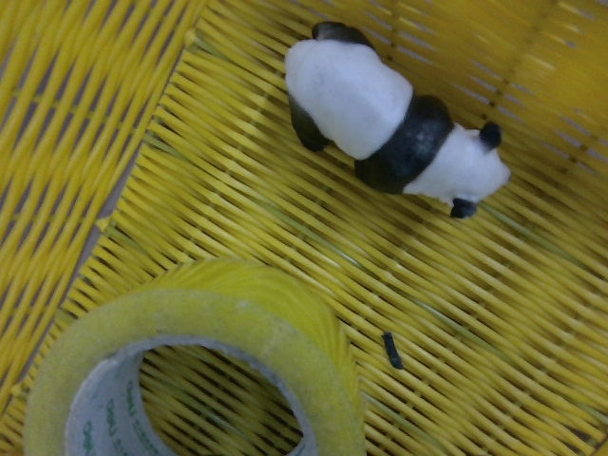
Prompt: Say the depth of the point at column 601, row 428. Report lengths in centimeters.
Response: I'd say 16.6 centimeters.

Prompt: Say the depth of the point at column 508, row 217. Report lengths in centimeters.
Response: I'd say 16.6 centimeters.

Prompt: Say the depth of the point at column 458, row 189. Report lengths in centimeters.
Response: I'd say 13.4 centimeters.

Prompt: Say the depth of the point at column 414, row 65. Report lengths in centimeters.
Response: I'd say 16.3 centimeters.

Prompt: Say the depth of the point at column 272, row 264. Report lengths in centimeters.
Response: I'd say 18.1 centimeters.

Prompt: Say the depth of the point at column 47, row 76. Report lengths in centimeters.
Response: I'd say 14.4 centimeters.

